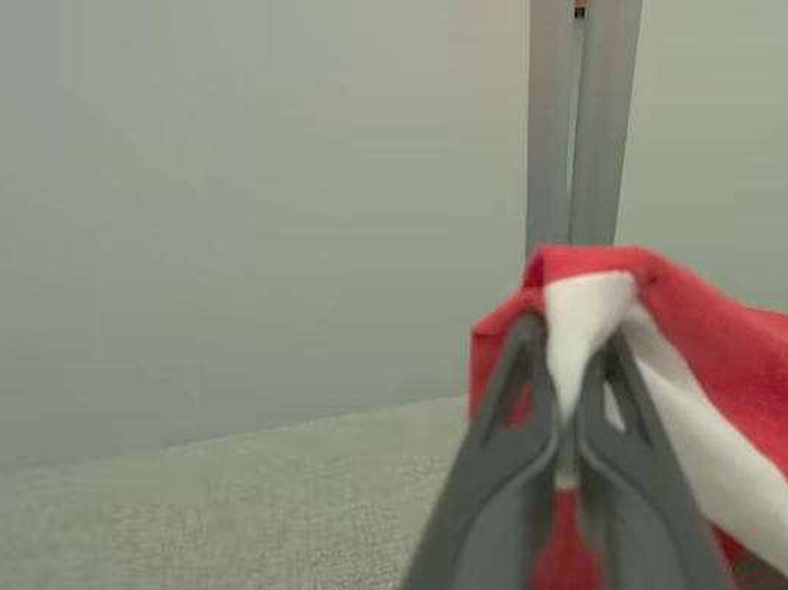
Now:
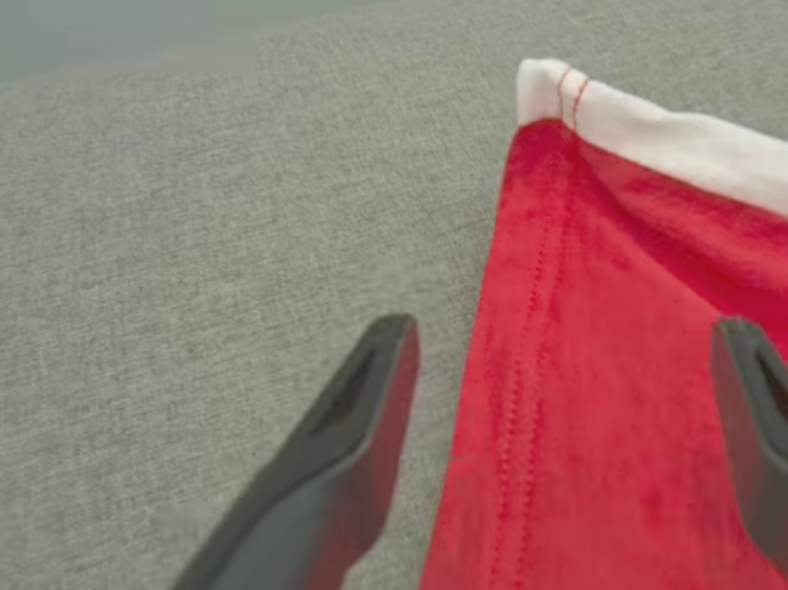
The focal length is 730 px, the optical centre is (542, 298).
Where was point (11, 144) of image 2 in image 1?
[181, 553]
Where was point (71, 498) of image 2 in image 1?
out of view
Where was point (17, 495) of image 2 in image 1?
out of view
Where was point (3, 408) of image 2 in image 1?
out of view
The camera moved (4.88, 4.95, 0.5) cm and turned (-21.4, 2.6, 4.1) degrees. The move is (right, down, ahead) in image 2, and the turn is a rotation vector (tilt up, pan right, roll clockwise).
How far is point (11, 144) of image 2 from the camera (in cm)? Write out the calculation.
Same point in image 1: (181, 553)
Lens distortion: too large to triangulate
Depth by eye ≈ 22.3 cm
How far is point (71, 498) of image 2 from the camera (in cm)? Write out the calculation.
Same point in image 1: out of view, so can't triangulate
Depth by eye ≈ 15.1 cm
